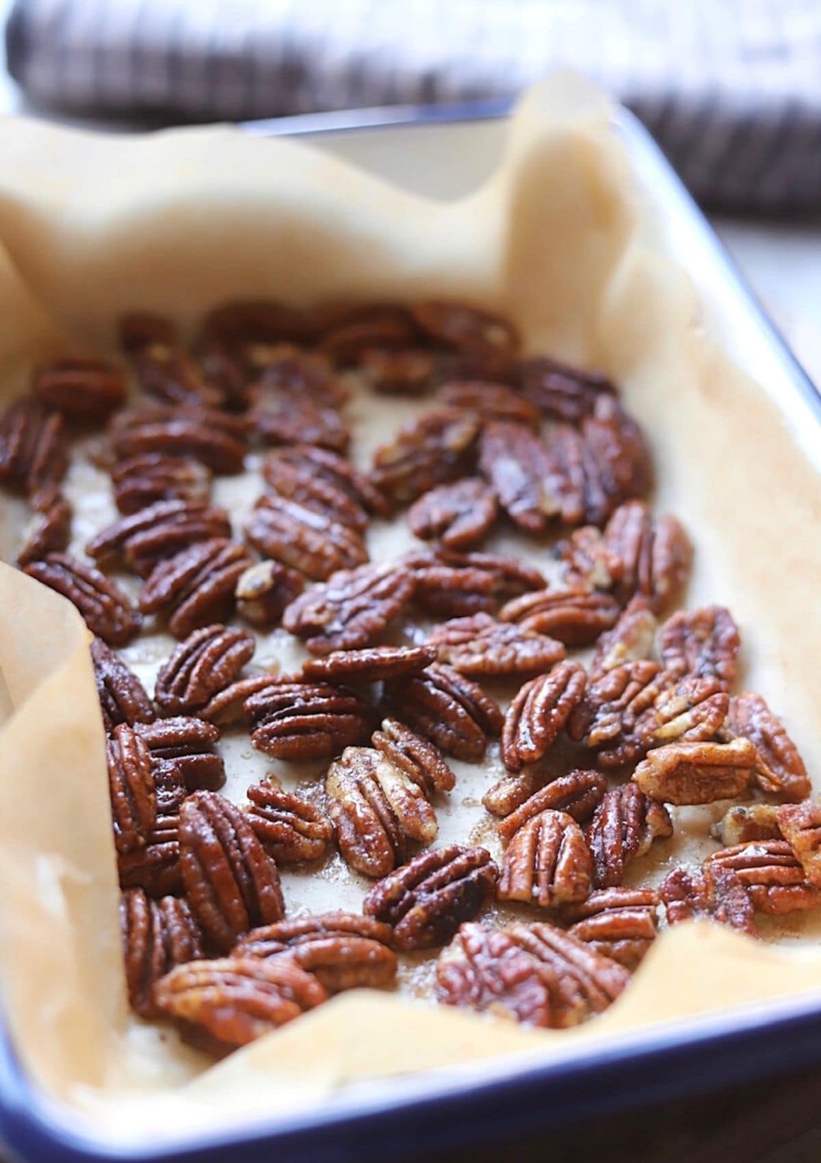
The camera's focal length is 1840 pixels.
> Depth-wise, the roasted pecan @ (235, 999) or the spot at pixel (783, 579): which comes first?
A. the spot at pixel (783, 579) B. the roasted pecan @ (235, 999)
B
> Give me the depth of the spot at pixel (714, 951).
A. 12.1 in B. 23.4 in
A
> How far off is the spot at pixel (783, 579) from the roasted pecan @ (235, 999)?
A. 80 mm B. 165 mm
B
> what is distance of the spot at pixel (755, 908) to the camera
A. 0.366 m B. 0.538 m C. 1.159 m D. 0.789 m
A
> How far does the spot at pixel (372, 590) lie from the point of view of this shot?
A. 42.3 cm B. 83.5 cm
A
